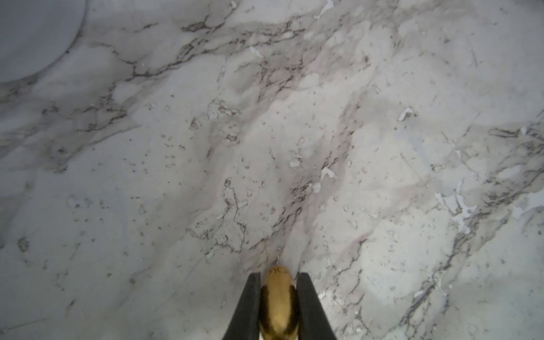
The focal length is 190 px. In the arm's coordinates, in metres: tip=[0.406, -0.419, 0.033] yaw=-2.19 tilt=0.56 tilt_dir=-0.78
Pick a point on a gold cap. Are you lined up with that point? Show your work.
Gold cap: pixel (278, 297)
Going straight down, the gripper lands at: (274, 281)
Gap right in the picture ≈ 0.000 m
Gap up in the picture ≈ 0.002 m
Picture right, in the arm's axes = (cos(yaw), sin(yaw)) = (cos(-2.19), sin(-2.19)) = (-0.580, -0.814)
Picture up, in the arm's axes = (-sin(yaw), cos(yaw)) = (0.814, -0.580)
Move = gap right · picture right + gap up · picture up = 0.000 · (-0.580, -0.814) + 0.002 · (0.814, -0.580) = (0.002, -0.001) m
Goal = tip + move = (0.406, -0.419) + (0.002, -0.001) = (0.408, -0.420) m
Distance to move = √(0.002² + (-0.001)²) = 0.002 m
Lined up (within 0.02 m)? 0.002 < 0.02, so yes
